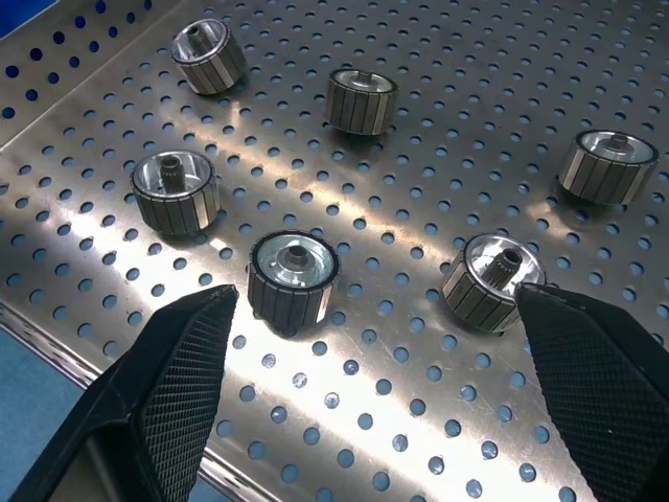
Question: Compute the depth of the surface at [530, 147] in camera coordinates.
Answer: about 26.7 centimetres

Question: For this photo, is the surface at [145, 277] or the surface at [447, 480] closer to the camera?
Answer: the surface at [447, 480]

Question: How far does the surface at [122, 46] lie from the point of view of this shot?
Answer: about 31.1 centimetres

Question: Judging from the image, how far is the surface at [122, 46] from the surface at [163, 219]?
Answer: about 18.5 centimetres

